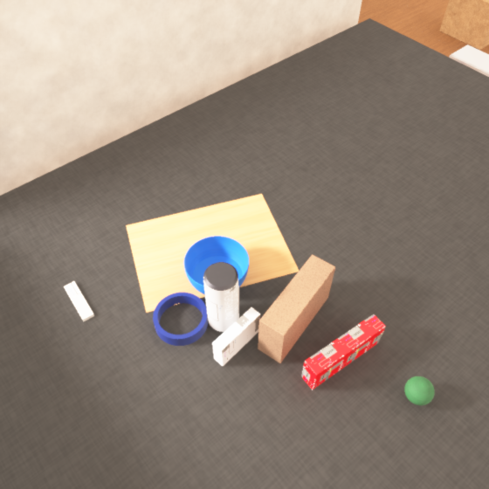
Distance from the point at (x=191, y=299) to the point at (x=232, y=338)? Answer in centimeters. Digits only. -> 12.6
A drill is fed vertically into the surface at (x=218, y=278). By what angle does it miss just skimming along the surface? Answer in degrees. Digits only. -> 90
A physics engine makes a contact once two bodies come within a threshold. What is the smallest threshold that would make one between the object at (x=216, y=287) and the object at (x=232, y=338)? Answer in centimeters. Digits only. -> 1.4
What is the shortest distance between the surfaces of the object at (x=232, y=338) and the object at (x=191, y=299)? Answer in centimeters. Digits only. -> 4.4
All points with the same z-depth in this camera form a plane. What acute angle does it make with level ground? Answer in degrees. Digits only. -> 39
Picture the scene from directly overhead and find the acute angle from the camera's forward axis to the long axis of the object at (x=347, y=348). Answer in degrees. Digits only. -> 55
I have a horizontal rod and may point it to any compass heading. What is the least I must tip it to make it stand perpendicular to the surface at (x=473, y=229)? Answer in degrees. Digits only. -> 90
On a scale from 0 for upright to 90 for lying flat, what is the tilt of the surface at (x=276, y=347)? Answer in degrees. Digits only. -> 0
